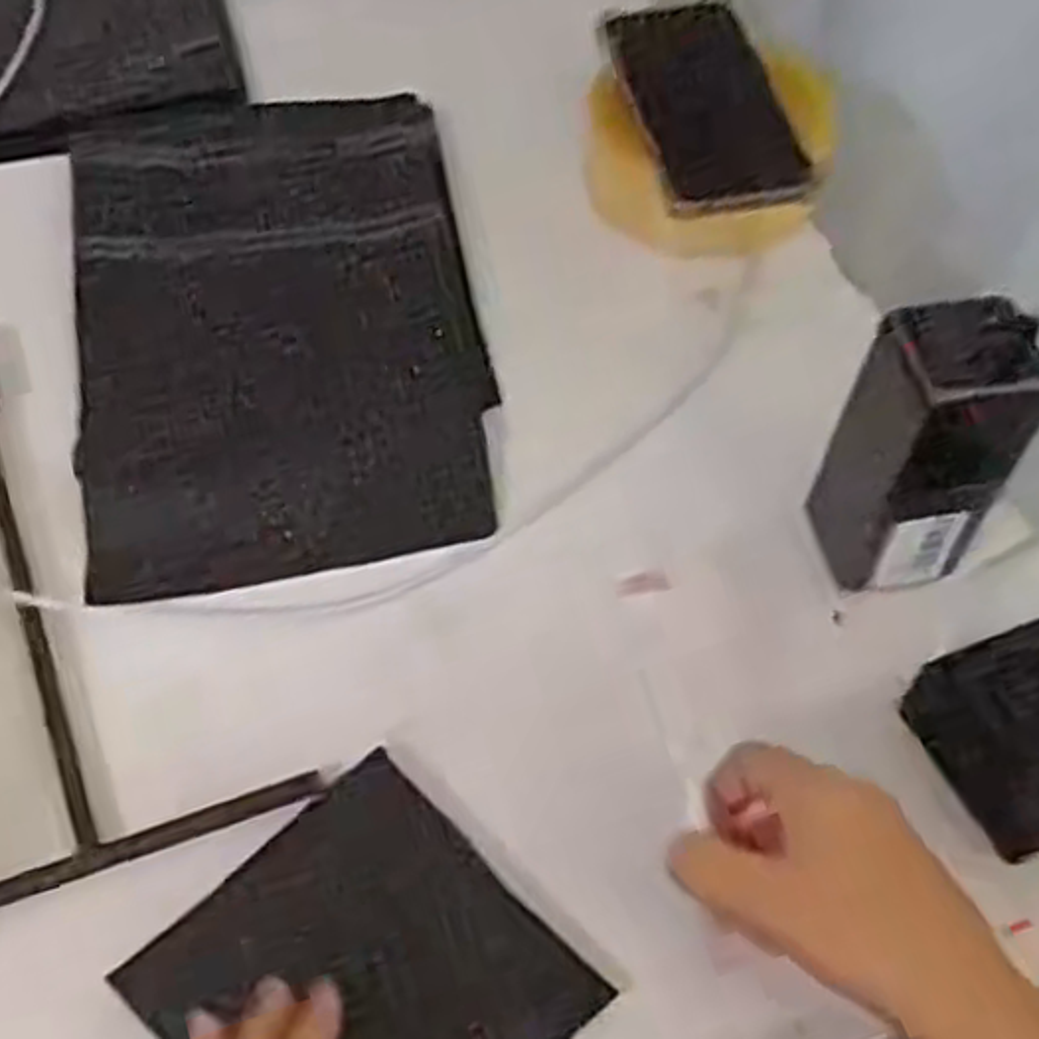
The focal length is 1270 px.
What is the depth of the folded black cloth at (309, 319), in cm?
65.3
